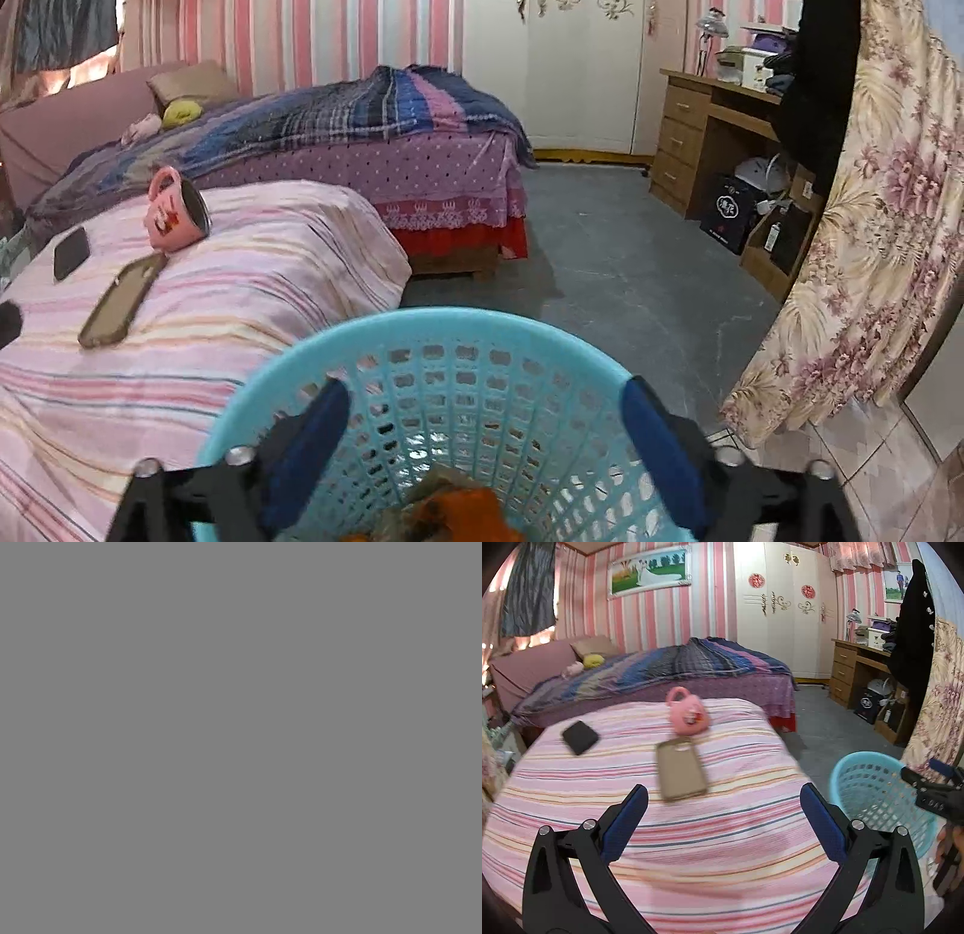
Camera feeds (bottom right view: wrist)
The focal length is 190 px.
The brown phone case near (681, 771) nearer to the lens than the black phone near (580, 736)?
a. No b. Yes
b

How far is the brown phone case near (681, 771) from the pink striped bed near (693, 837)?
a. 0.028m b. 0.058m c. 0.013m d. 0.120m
d

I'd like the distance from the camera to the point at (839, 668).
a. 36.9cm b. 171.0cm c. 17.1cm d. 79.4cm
b

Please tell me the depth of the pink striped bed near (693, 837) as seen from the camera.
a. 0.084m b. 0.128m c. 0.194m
c

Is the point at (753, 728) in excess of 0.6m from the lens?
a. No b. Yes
a

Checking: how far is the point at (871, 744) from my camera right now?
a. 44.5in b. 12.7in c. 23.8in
a

